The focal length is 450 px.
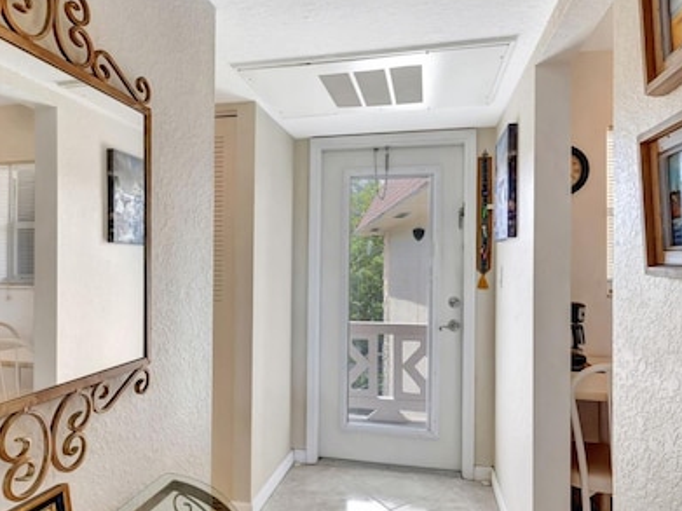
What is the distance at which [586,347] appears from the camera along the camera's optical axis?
7.59 ft

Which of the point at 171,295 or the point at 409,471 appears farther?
the point at 409,471

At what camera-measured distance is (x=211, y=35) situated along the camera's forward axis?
5.31ft

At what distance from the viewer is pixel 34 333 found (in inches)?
34.2

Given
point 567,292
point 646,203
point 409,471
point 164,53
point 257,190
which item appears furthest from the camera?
point 409,471

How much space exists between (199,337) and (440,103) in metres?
1.73

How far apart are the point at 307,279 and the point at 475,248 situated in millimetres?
1107

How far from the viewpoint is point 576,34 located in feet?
5.26

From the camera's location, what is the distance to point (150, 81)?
1287 millimetres

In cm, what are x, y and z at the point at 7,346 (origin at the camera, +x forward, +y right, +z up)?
(82, -63, -17)

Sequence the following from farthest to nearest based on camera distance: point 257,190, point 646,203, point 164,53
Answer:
point 257,190 → point 164,53 → point 646,203

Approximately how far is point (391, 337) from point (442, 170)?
1153 millimetres

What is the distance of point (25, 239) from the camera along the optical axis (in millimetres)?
862

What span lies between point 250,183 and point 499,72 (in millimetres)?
1308

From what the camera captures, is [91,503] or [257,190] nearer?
[91,503]

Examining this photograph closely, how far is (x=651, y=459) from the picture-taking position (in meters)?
0.88

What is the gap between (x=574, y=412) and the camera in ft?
5.84

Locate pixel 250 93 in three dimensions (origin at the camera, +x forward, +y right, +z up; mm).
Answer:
(2316, -461, 809)

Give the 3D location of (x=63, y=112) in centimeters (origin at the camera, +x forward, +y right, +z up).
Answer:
(97, -60, 30)

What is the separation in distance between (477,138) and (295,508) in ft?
8.05

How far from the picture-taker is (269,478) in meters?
2.55

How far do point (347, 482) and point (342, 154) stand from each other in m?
2.12
